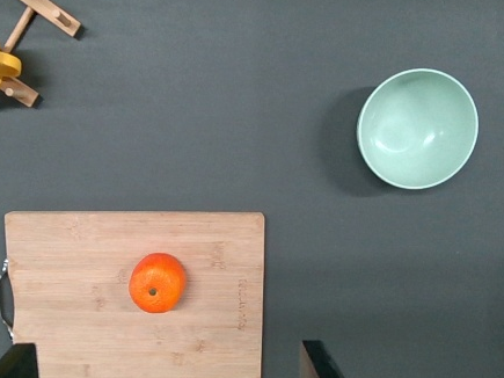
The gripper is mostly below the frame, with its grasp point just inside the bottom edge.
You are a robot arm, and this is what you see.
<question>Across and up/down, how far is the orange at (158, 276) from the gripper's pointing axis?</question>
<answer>3.8 cm left, then 5.6 cm down</answer>
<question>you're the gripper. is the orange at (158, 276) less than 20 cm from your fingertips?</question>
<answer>nope</answer>
